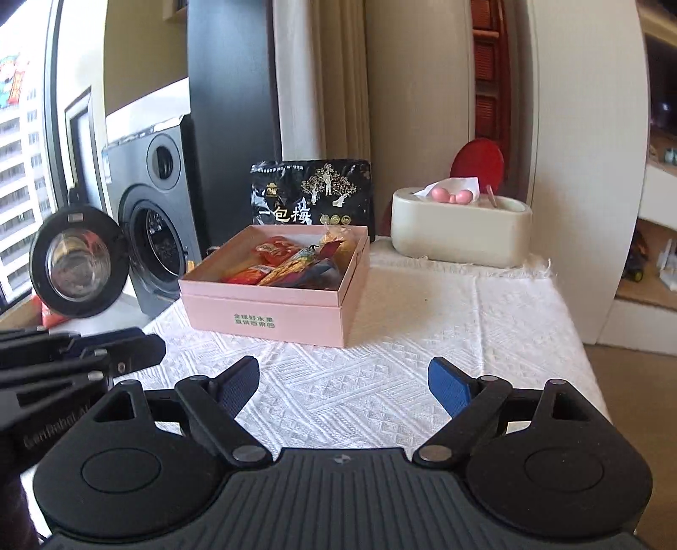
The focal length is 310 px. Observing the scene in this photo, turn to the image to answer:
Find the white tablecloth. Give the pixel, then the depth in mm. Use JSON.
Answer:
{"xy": [402, 339], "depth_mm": 340}

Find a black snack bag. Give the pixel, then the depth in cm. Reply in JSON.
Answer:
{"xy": [313, 195], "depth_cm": 55.0}

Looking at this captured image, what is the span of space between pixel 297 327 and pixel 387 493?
28.9 cm

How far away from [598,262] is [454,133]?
2.267 feet

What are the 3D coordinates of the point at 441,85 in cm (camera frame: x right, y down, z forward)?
(28.0, -56.7, 73.1)

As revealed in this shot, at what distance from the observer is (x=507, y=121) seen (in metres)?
1.016

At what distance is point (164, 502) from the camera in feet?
0.119

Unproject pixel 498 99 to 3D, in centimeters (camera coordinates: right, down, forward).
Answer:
(63.0, -75.6, 100.0)

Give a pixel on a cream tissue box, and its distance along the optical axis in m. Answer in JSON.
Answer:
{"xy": [461, 231], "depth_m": 0.469}

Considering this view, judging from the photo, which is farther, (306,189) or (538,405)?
(306,189)

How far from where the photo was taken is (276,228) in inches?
19.34

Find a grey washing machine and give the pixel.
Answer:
[157,220]

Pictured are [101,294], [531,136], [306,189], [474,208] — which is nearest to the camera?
[474,208]

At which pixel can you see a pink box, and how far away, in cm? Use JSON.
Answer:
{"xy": [271, 315], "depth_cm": 32.7}

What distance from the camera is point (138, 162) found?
86.2cm

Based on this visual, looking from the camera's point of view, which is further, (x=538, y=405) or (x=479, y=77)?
(x=479, y=77)

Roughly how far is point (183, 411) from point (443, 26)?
1005 millimetres

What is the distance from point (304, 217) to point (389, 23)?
26.15 inches

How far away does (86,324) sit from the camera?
123.2cm

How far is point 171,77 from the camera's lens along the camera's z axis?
2.908 ft

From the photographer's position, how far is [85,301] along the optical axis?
3.273 ft

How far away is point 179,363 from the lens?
1.017 ft
